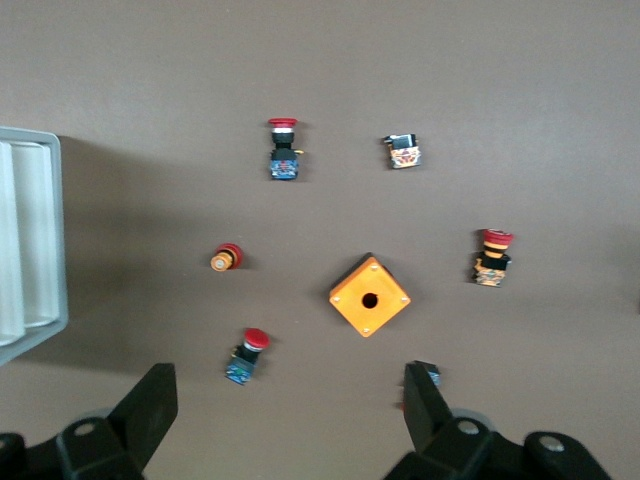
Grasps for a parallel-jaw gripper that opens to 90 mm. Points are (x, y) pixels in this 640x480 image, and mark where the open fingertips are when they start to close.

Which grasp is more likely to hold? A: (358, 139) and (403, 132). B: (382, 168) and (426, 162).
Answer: B

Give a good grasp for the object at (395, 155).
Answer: [[381, 157], [422, 144]]

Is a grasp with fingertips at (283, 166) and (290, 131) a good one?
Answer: No

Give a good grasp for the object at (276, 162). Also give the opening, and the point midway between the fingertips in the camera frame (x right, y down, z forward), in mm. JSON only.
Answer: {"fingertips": [[266, 149], [305, 149]], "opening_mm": 51, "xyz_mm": [-49, -126, 515]}

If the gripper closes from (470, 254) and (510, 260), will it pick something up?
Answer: Yes

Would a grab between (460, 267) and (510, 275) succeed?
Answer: Yes

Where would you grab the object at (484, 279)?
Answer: [[486, 287], [504, 226]]

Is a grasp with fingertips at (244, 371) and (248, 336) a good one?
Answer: No

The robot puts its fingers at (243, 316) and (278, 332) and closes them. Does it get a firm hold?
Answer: No

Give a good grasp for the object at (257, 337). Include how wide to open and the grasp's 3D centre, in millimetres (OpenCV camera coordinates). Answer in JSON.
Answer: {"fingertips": [[229, 343], [264, 361]], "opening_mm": 58, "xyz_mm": [-112, 162, 576]}

